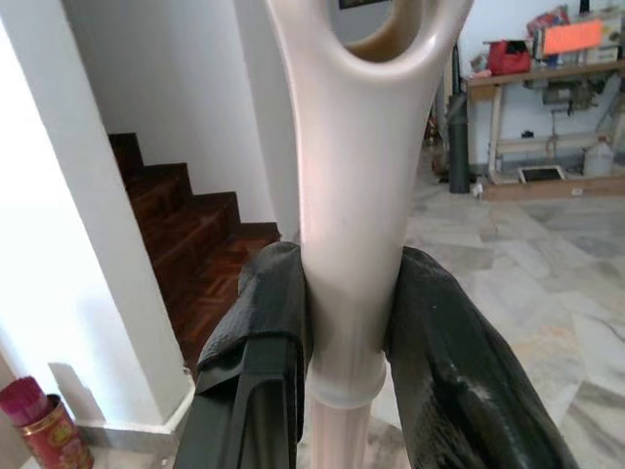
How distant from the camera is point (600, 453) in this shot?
34.52 inches

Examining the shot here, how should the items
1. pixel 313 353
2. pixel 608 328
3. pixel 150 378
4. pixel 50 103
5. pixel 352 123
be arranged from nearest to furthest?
pixel 352 123 < pixel 313 353 < pixel 50 103 < pixel 150 378 < pixel 608 328

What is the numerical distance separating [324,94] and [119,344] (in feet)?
3.26

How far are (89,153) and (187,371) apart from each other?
616 millimetres

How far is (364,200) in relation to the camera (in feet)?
0.23

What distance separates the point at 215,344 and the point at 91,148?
35.48 inches

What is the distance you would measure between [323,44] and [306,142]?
0.02 metres

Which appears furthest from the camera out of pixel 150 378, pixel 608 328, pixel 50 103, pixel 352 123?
pixel 608 328

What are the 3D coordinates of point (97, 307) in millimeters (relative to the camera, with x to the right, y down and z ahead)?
(-475, 166, 876)

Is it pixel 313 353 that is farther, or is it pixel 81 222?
pixel 81 222

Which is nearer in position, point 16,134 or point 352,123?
point 352,123

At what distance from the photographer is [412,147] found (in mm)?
69

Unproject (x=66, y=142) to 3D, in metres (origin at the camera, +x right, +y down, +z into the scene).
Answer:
(-0.480, -0.175, 0.778)

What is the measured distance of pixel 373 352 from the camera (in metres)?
0.09

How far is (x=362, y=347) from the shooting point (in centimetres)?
8.9

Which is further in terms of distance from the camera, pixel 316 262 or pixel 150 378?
pixel 150 378

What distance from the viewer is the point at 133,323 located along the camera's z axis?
0.91 metres

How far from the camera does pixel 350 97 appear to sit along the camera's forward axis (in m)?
0.06

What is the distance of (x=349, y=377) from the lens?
9.6 cm

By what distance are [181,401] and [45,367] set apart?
34.6 centimetres

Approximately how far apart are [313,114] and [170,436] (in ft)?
3.69

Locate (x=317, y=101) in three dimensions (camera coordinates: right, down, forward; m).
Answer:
(0.001, -0.021, 0.063)

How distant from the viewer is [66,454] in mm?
964
